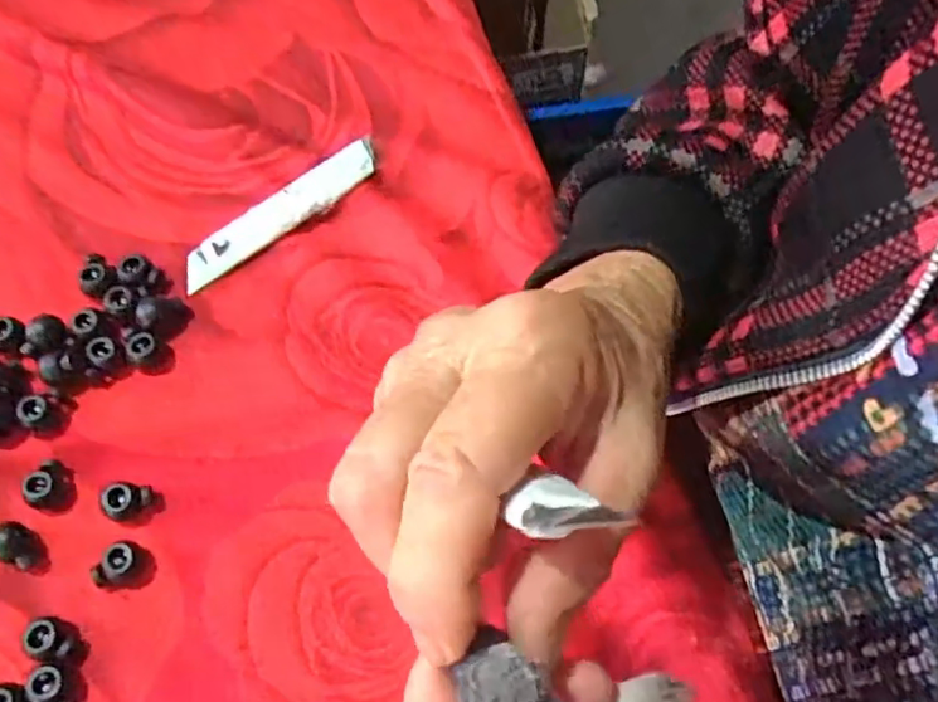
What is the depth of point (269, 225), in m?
0.34
